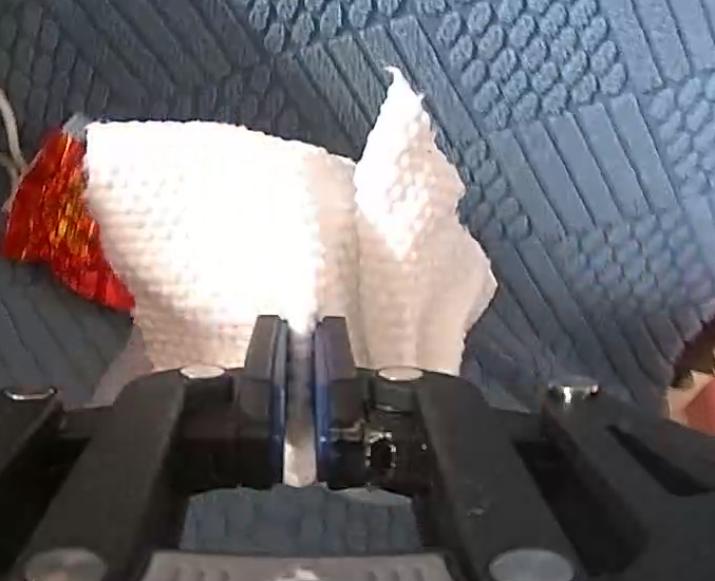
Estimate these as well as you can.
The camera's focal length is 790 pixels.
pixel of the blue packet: Blue packet not visible
tissue position in the image: (262, 219)
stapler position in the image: Not found
